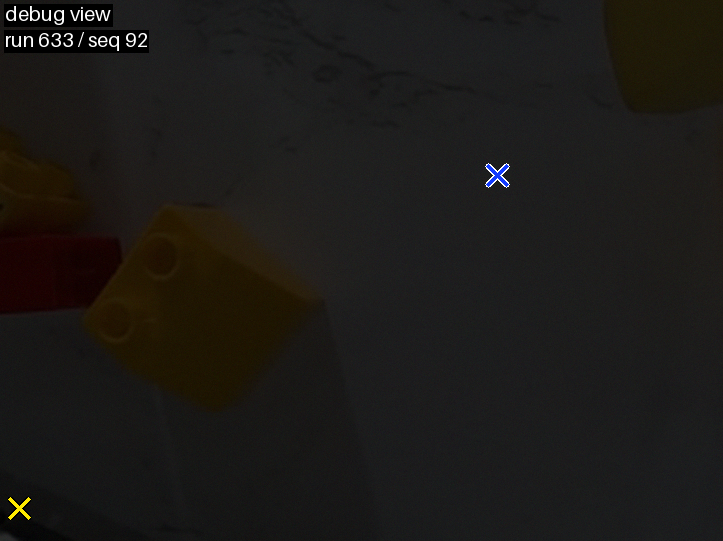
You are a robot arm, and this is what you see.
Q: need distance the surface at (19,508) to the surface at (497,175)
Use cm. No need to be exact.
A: 14 centimeters.
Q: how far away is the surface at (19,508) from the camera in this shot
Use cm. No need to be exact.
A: 24 centimeters.
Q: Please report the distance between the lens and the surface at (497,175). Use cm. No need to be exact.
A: 21 centimeters.
